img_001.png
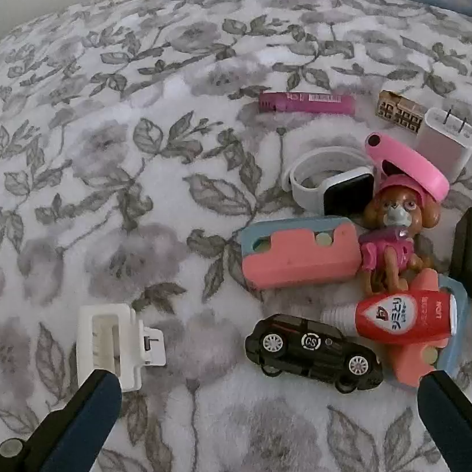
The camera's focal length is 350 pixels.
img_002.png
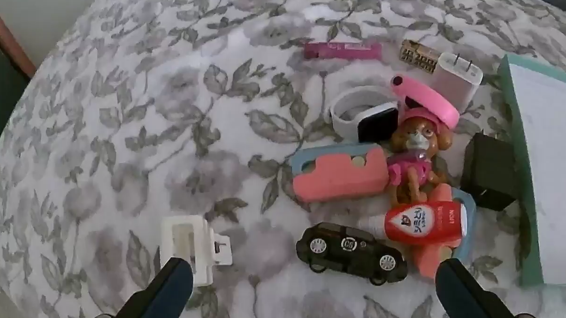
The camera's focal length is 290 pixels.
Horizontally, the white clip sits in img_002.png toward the left.
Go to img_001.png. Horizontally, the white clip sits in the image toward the left.
